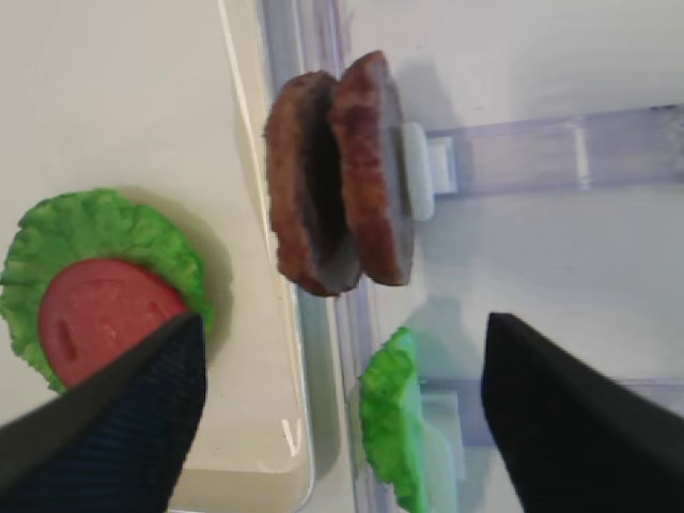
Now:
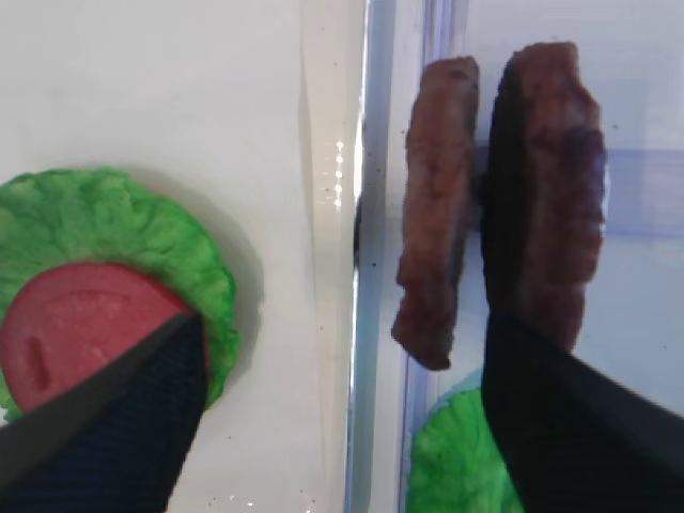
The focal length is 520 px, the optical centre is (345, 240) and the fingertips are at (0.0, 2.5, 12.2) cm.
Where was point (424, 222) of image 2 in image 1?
[275, 182]
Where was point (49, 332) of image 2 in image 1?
[72, 315]
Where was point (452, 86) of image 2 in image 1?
[291, 91]
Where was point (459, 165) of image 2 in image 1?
[289, 141]
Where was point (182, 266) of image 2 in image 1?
[162, 256]
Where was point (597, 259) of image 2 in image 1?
[384, 193]
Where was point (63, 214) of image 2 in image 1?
[74, 226]
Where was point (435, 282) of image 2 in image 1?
[290, 225]
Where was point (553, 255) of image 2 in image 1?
[356, 195]
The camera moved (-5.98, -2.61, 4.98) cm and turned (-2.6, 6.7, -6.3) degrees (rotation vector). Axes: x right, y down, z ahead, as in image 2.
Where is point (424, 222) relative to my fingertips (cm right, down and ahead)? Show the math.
In image 1: (275, 182)
Lens distortion: small
Without the rotation = (275, 182) rotated by (2.6, -6.7, 6.3) degrees = (220, 145)
Parallax in x = 220 − 424 = -204 px
Pixels from centre = 220 − 345 = -125 px
Depth = (focal length × move right − pixels from centre × move ahead) / parallax = (520 × (-5.98) − (-125) × 4.98) / (-204) = (-3109.6 − (-622.5)) / (-204) = -2487.1 / (-204) = 12.2 cm
Right of the camera = (x − centre x) × depth / focal length = (424 − 345) × 12.2 / 520 = 1.9 cm
Down from the camera = (y − centre y) × depth / focal length = (222 − 240) × 12.2 / 520 = -0.4 cm
Offset = (right, down, depth) − fingertips = (1.9, -0.4, 12.2) − (0.0, 2.5, 12.2) = (1.9, -2.9, 0.0) cm
Between the fingers? no
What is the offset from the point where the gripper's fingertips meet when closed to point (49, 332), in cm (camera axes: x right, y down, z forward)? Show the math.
In image 1: (72, 315)
Lens distortion: small
Without the rotation = (72, 315) rotated by (2.6, -6.7, 6.3) degrees = (-15, 260)
Parallax in y = 260 − 332 = -72 px
Pixels from centre = 260 − 240 = 20 px
Depth = (focal length × move down − pixels from centre × move ahead) / parallax = (520 × (-2.61) − 20 × 4.98) / (-72) = (-1357.2 − 99.6) / (-72) = -1456.8 / (-72) = 20.2 cm
Right of the camera ≈ -11.3 cm
Down from the camera ≈ 3.6 cm
Offset = (right, down, depth) − fingertips = (-11.3, 3.6, 20.2) − (0.0, 2.5, 12.2) = (-11.3, 1.1, 8.0) cm
Between the fingers? no
